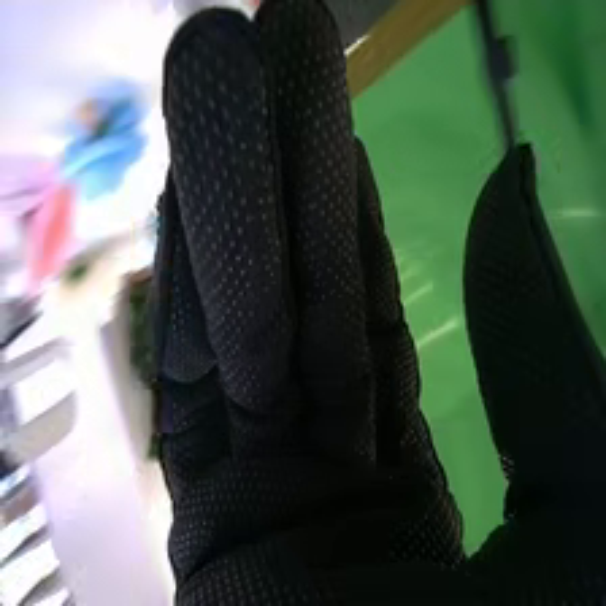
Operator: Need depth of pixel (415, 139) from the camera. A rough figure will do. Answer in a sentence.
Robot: Pixel (415, 139) sits 1137 millimetres from the camera.
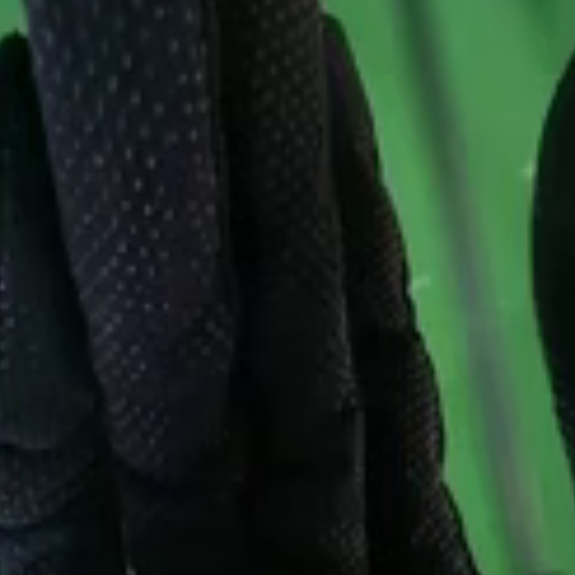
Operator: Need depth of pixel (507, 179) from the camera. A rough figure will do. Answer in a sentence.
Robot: Pixel (507, 179) sits 1256 millimetres from the camera.
